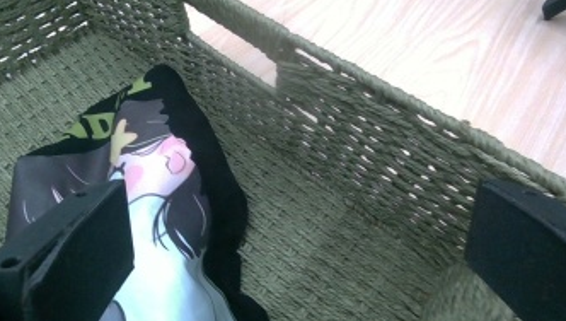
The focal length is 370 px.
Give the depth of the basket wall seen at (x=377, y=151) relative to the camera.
About 0.207m
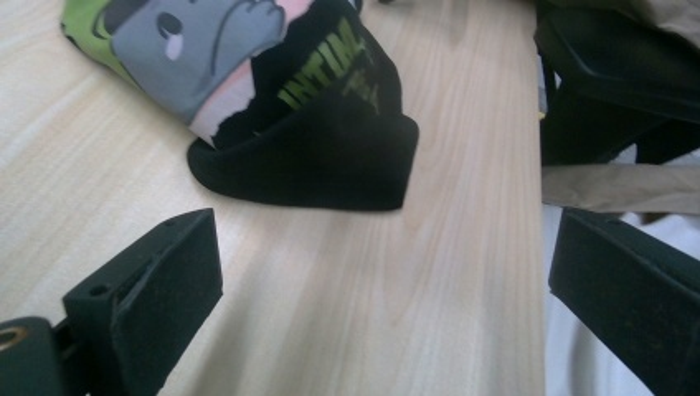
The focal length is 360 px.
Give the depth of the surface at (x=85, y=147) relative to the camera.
About 0.141m
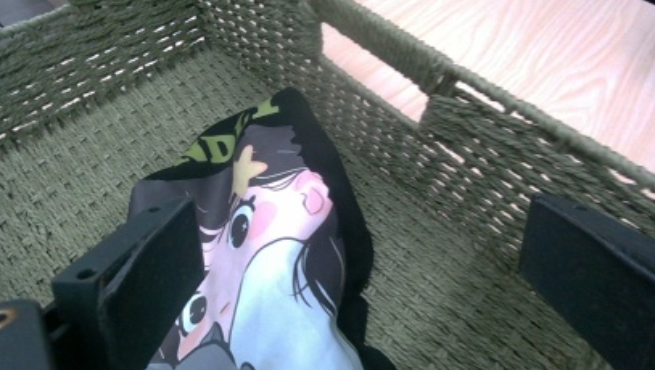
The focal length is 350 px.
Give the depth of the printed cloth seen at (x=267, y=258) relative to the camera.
About 0.150m
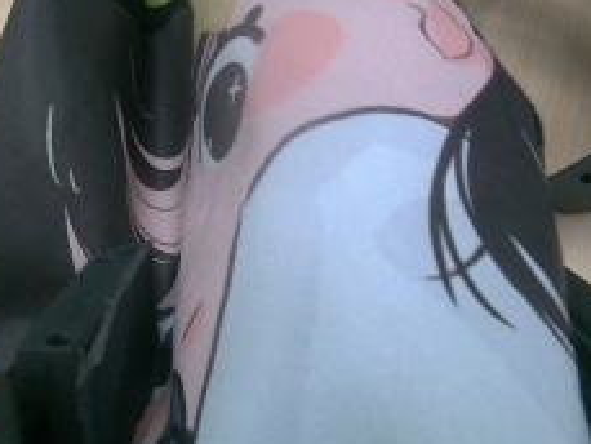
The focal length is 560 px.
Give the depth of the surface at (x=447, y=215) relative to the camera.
About 0.063m
